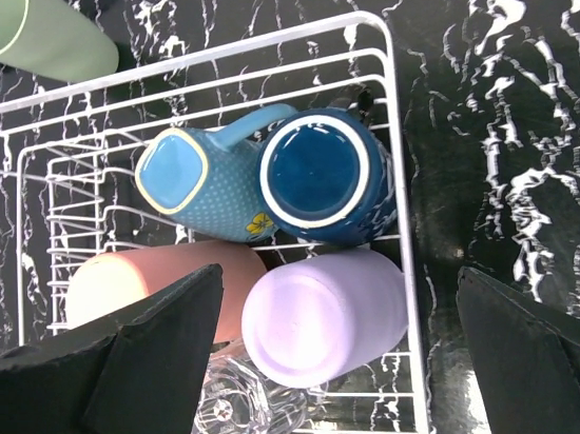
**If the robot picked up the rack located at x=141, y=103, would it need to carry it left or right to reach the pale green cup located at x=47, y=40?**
left

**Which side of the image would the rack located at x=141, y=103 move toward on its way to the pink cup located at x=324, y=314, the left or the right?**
right

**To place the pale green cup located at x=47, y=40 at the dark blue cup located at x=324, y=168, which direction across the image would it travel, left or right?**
right

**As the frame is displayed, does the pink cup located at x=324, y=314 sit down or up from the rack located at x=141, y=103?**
down

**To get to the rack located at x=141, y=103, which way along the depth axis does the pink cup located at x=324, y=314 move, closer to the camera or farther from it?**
farther

